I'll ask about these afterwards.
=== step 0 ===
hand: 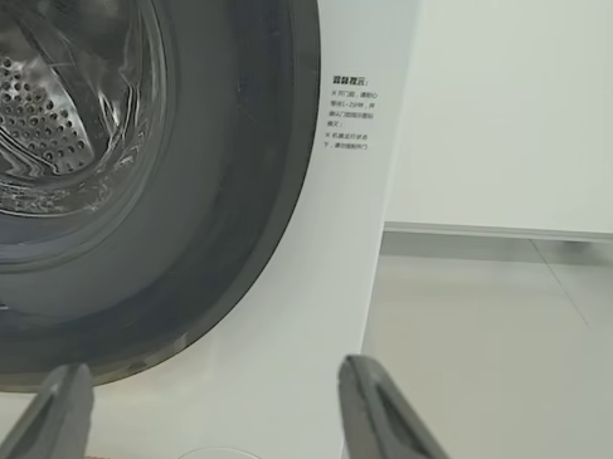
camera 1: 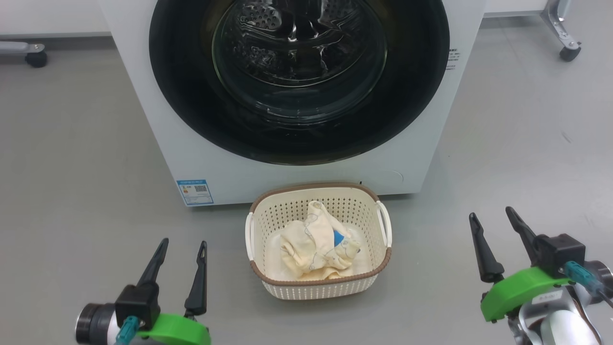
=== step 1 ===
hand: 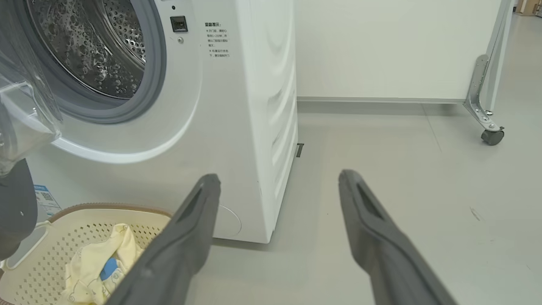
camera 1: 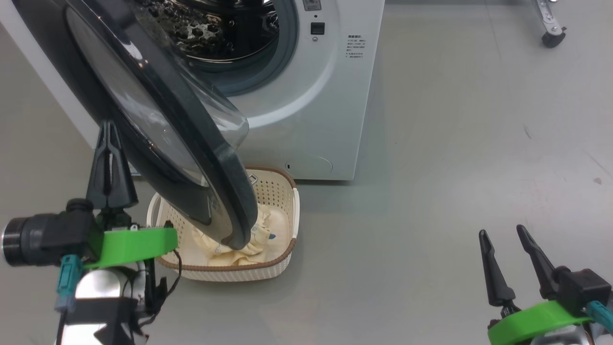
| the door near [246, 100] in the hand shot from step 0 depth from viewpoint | 375 millimetres. |
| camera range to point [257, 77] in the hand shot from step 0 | 367 millimetres. |
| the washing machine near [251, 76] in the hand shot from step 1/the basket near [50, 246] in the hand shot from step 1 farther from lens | The basket. |
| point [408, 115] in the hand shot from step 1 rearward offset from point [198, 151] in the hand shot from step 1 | 564 millimetres. |
